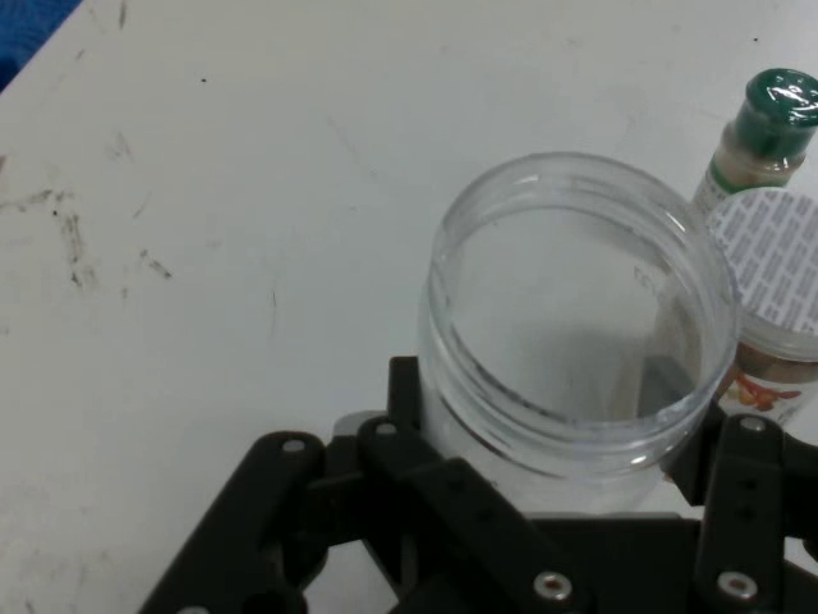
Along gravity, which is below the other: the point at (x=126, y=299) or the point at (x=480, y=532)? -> The point at (x=126, y=299).
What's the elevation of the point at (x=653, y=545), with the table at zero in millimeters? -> About 201 millimetres.
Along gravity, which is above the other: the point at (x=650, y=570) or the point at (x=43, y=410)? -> The point at (x=650, y=570).
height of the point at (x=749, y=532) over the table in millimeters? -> About 207 millimetres.
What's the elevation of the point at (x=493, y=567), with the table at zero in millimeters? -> About 214 millimetres.
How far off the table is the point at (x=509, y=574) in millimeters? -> About 215 millimetres.
